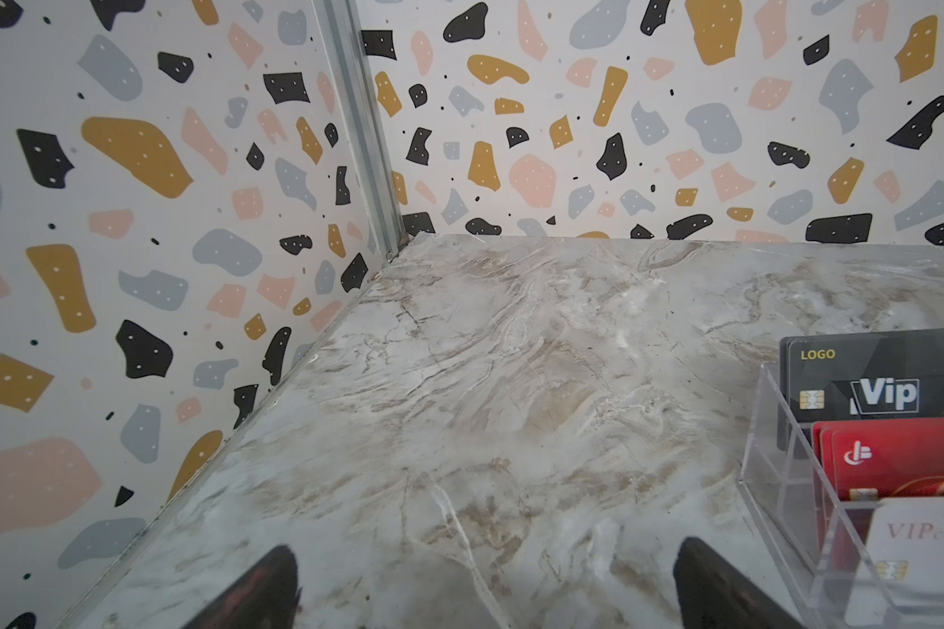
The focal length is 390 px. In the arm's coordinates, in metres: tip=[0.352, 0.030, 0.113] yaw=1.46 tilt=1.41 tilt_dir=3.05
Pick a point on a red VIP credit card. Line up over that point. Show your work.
Red VIP credit card: at (934, 455)
Spot straight below the gripper: below the image
Gap right in the image: about 0.183 m
Gap up in the image: about 0.058 m
Image right, in the arm's axes = (cos(yaw), sin(yaw)) = (cos(1.46), sin(1.46)) = (0.111, 0.994)
Image up, in the arm's axes = (-sin(yaw), cos(yaw)) = (-0.994, 0.111)
Move = gap right * image right + gap up * image up = 0.183 * (0.111, 0.994) + 0.058 * (-0.994, 0.111) = (-0.037, 0.188) m
Target = tip + move = (0.352, 0.030) + (-0.037, 0.188) = (0.315, 0.218) m
Distance to move = sqrt((-0.037)^2 + 0.188^2) = 0.192 m
Lined up before moving (within 0.02 m)? 0.192 >= 0.02, so no
